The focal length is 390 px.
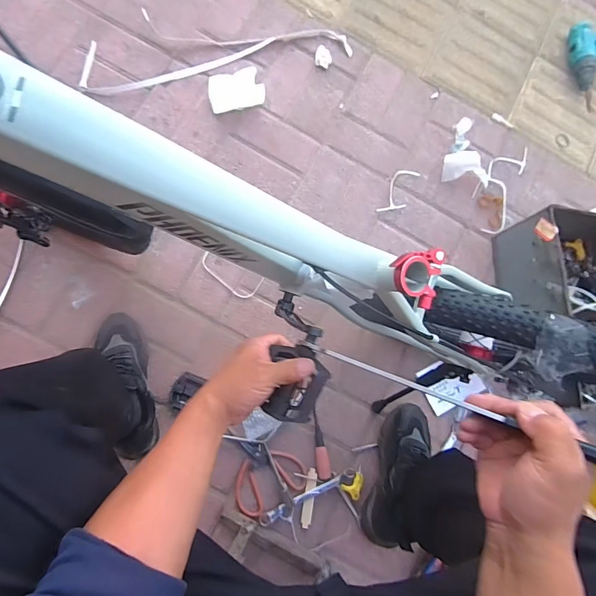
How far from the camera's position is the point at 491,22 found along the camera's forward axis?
3.759 feet

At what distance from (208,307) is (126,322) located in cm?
17.4

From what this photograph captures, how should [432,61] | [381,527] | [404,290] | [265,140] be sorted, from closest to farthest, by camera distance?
[404,290]
[381,527]
[265,140]
[432,61]

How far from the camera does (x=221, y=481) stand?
2.492 ft

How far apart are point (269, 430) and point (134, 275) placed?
1.422 feet

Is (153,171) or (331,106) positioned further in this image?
(331,106)

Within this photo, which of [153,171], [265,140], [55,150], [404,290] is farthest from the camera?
[265,140]

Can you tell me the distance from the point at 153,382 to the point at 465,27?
1.193m

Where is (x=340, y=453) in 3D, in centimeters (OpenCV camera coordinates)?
(8.8, 33.5, 82.6)

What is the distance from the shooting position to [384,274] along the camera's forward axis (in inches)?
16.63

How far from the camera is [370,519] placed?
2.564 feet

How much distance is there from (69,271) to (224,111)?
1.644 feet

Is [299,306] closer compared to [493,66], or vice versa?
[299,306]

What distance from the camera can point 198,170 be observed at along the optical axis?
0.306 meters

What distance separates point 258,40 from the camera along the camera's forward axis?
38.64 inches

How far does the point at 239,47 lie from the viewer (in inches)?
37.73

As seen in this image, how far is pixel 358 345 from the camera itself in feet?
2.913

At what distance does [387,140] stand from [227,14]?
1.632 ft

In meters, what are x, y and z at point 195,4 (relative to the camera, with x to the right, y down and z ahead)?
(-0.251, -0.701, 0.966)

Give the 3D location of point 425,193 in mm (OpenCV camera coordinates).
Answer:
(298, -244, 988)

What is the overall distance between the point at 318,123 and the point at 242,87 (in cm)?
19.6

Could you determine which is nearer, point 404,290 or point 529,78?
point 404,290

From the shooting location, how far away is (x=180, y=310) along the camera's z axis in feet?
2.670
